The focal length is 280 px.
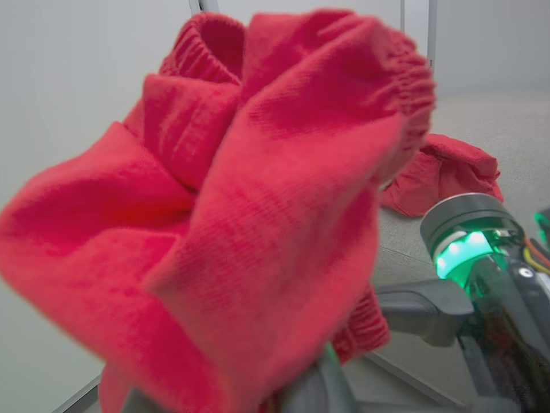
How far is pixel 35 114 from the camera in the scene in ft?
1.371

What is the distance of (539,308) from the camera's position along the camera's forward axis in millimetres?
98

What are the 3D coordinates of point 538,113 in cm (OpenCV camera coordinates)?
(67.3, -23.8, 74.4)

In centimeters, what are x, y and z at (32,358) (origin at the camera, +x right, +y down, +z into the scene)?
(-47.9, 30.3, 49.8)

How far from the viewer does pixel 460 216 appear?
145 millimetres

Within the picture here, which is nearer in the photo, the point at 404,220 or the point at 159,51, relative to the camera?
the point at 404,220

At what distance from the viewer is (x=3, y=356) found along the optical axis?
0.458 m

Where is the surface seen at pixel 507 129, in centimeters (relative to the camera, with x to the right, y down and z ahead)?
(53.7, -17.7, 67.8)

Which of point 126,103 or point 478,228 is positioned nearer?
point 478,228

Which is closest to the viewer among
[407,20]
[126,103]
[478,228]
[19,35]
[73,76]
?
[478,228]

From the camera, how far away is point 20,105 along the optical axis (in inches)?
15.78

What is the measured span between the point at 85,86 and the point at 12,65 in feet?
0.355

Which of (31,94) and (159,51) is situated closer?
(31,94)

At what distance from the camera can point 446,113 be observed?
0.886 metres

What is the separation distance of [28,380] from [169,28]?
2.537 ft

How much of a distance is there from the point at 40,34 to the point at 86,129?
0.535 feet

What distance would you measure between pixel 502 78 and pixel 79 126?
58.80 inches

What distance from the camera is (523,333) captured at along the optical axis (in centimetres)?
9.7

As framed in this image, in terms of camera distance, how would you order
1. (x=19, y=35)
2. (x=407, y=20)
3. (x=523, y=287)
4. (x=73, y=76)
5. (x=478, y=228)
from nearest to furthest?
1. (x=523, y=287)
2. (x=478, y=228)
3. (x=19, y=35)
4. (x=73, y=76)
5. (x=407, y=20)

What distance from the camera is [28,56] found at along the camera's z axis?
0.393m

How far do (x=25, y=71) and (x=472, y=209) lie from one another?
60.0cm

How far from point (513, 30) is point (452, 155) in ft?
3.577

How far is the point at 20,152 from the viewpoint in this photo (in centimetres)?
41.5
